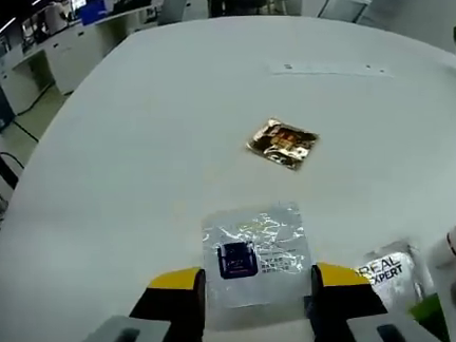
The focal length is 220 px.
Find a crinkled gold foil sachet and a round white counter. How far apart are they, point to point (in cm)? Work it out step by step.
Crinkled gold foil sachet: at (281, 143), depth ≈ 25.2 cm
Round white counter: at (157, 135), depth ≈ 26.1 cm
Offset across the image ≈ 15.4 cm
Depth offset = 26.1 - 25.2 = 0.9 cm
Total distance = √(offset across the image² + depth offset²) = √(15.4² + 0.9²) = 15.4 cm
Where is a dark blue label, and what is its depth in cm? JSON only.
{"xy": [238, 261], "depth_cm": 11.6}
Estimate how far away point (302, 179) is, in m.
0.217
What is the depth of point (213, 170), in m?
0.225
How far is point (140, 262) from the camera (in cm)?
15.6
